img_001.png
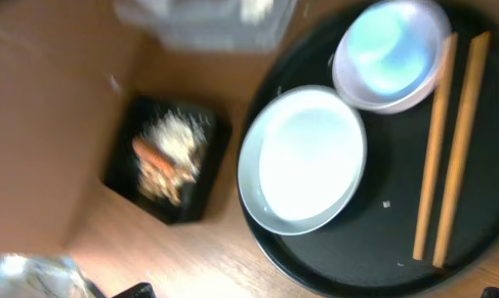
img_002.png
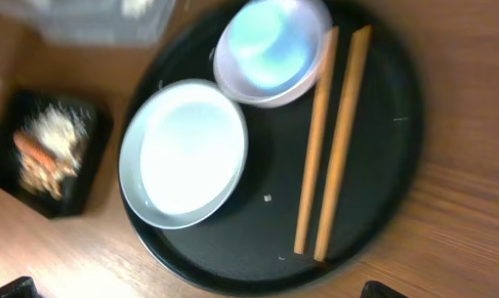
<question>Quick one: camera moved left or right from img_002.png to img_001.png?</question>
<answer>left</answer>
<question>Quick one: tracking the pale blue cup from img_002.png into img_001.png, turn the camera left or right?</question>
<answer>right</answer>
